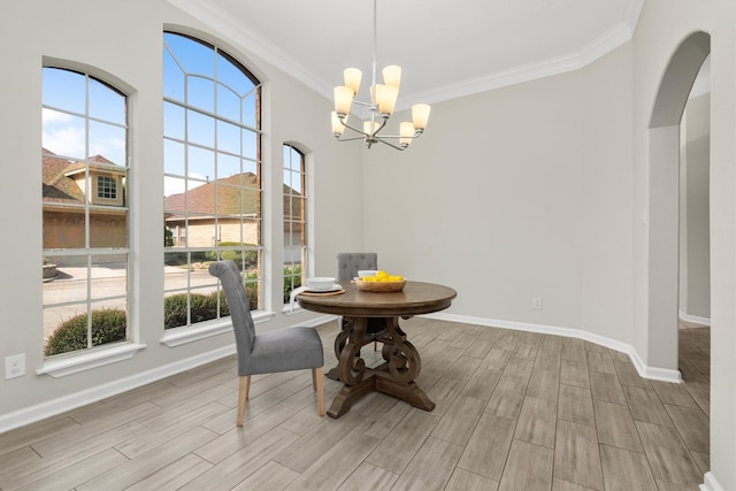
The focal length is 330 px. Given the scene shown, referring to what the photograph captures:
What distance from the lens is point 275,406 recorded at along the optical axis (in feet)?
7.23

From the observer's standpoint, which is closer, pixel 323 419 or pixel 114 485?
pixel 114 485

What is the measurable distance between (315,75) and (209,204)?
214 cm

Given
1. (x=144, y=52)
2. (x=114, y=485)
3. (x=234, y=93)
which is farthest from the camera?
(x=234, y=93)

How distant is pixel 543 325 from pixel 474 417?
2335 mm

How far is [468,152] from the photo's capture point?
436 cm

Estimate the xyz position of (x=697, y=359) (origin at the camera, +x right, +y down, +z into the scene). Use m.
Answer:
(3.04, 1.05, 3.07)

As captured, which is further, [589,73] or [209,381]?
[589,73]

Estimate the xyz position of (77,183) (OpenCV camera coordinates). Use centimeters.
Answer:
(-202, -43, 232)

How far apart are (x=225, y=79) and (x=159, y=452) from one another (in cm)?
317

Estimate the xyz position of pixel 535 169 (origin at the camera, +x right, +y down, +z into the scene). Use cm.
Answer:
(199, -90, 395)

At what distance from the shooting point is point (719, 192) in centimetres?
142

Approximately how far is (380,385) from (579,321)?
2656 millimetres

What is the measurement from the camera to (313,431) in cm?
191

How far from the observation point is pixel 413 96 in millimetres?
4676

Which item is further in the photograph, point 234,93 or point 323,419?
point 234,93

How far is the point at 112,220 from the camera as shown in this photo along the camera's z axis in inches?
97.3

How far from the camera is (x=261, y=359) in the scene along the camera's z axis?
6.47 ft

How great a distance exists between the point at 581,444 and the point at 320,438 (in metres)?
1.42

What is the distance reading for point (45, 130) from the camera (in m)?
2.17

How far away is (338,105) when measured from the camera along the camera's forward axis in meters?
2.19

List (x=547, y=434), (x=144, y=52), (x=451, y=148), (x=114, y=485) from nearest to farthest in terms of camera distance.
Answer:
1. (x=114, y=485)
2. (x=547, y=434)
3. (x=144, y=52)
4. (x=451, y=148)

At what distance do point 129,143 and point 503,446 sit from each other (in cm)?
326
